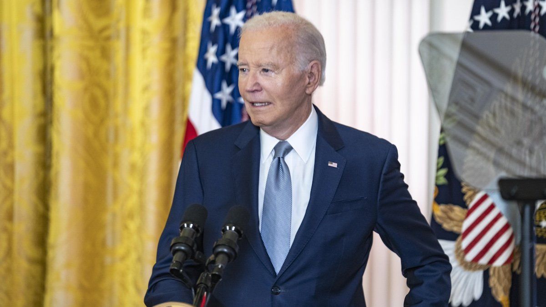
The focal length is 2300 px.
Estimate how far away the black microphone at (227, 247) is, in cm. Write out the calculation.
Edge pixels: (244, 207), (214, 277)
Actual size parallel to the image plane ≈ 15.2 cm
Apparent size = sqrt((244 - 214)^2 + (277 - 207)^2) = 76 px
Distance from the camera = focal length * actual size / apparent size = 2300 * 15.2 / 76 = 460.0 cm
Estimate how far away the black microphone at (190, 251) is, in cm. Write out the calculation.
Edge pixels: (193, 204), (189, 287)
Actual size parallel to the image plane ≈ 16.7 cm
Apparent size = sqrt((193 - 189)^2 + (287 - 204)^2) = 83 px
Distance from the camera = focal length * actual size / apparent size = 2300 * 16.7 / 83 = 462.8 cm
